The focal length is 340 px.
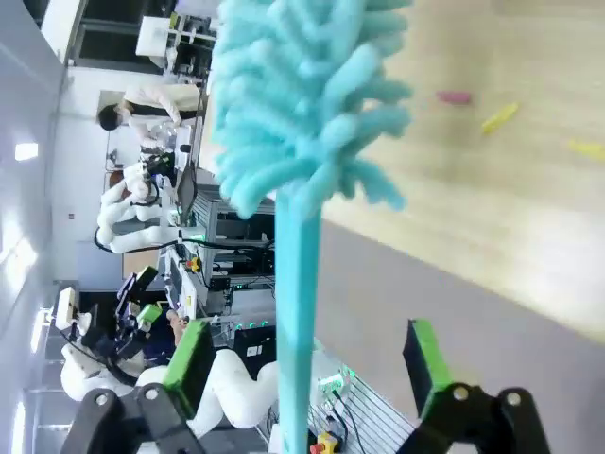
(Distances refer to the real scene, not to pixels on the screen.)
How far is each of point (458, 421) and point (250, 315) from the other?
2649mm

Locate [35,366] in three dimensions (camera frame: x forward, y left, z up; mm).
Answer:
(3128, 3385, -1674)

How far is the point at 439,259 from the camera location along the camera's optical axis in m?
0.20

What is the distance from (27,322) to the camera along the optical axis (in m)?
3.31

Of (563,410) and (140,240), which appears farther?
(140,240)

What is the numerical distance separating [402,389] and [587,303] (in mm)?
601

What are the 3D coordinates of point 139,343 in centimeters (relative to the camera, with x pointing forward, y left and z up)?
(46.0, 24.8, -16.7)

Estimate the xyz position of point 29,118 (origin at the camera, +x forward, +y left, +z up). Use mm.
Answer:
(3193, 3514, 1494)

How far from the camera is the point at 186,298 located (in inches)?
93.63

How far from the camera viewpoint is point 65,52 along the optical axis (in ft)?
13.96

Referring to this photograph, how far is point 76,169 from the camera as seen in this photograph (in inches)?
194.33

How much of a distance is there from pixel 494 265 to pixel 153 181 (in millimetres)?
2310

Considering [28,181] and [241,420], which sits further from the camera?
[28,181]

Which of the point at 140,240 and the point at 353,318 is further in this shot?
the point at 140,240

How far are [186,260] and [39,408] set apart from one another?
2.68m

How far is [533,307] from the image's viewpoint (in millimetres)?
150

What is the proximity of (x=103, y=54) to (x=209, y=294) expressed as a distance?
524.6 centimetres

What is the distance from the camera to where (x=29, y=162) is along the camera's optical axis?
3480mm

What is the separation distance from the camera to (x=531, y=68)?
0.14 metres

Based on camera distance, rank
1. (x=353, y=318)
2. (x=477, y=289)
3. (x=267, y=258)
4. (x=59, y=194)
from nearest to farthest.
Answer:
(x=477, y=289)
(x=353, y=318)
(x=267, y=258)
(x=59, y=194)

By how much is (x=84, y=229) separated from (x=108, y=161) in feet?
4.21

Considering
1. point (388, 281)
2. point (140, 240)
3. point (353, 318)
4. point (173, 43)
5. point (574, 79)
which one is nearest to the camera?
point (574, 79)

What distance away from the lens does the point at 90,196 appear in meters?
5.15
